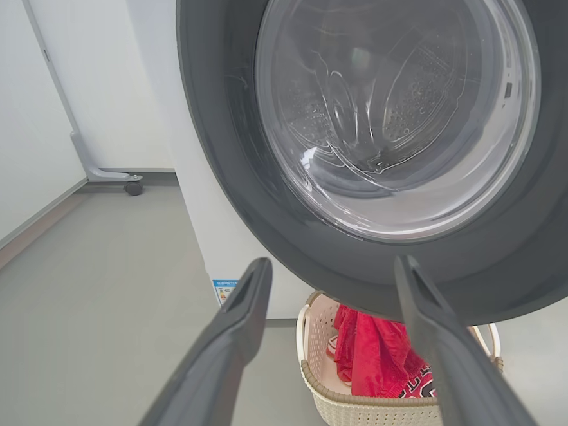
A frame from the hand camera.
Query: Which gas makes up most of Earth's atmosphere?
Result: Nitrogen
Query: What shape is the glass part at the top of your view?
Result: Round
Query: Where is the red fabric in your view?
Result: The red fabric is in the light-coloured basket.
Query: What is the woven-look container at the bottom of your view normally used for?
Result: It is normally used for holding laundry or other household items.
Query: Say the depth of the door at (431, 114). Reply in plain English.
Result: About 423 mm from the camera.
